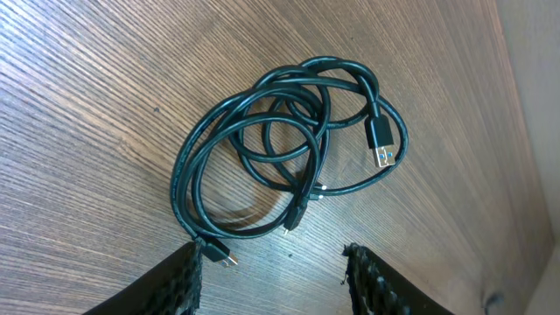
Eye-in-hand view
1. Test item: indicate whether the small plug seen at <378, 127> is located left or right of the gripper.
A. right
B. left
A.
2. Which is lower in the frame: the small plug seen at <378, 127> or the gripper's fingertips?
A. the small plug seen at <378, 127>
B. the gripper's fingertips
B.
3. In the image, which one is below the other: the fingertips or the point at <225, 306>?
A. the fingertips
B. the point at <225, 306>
B.
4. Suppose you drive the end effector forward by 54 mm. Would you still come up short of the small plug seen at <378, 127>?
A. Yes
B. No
A.
